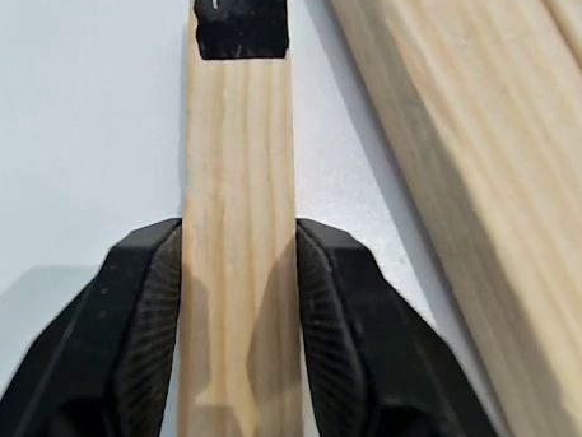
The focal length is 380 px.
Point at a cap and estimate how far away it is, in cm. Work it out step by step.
Position in the image: (240, 26)
Opposite edges: (197, 26), (287, 24)
Span in pixels = √((287 - 197)² + (26 - 24)²) = 90 px
Real span ≈ 2.4 cm
Distance = focal length × real span / span in pixels = 380 × 2.4 / 90 = 10.1 cm
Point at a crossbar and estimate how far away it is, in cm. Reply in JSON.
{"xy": [237, 157], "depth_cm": 9.8}
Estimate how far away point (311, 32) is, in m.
0.13
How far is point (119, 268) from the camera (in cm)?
7.1
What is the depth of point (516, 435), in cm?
9.3
